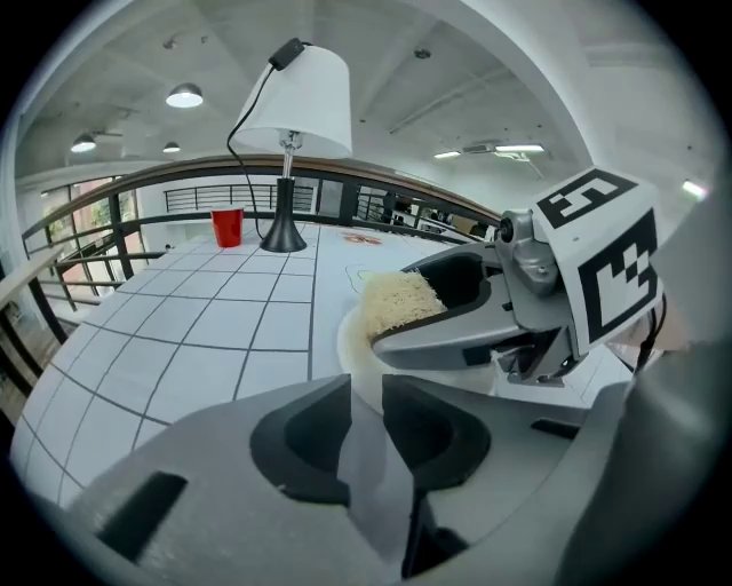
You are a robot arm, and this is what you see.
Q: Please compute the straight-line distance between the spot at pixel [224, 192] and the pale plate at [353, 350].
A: distance from the spot at pixel [224, 192] to the pale plate at [353, 350] is roughly 6496 millimetres
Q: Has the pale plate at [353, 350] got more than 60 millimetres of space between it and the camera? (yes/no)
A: yes
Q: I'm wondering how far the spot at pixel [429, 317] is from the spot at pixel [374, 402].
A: A straight line from the spot at pixel [374, 402] to the spot at pixel [429, 317] would be 70 millimetres long.
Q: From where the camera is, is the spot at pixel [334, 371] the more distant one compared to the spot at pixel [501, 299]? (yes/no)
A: yes
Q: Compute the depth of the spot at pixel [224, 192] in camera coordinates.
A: Judging by eye, the spot at pixel [224, 192] is 3973 millimetres from the camera.
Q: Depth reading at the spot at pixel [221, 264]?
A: In camera coordinates, the spot at pixel [221, 264] has a depth of 225 millimetres.
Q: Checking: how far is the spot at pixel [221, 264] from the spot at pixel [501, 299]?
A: The real-world distance between the spot at pixel [221, 264] and the spot at pixel [501, 299] is approximately 340 millimetres.
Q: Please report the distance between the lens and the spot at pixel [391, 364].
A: Seen from the camera, the spot at pixel [391, 364] lies at a depth of 109 millimetres.
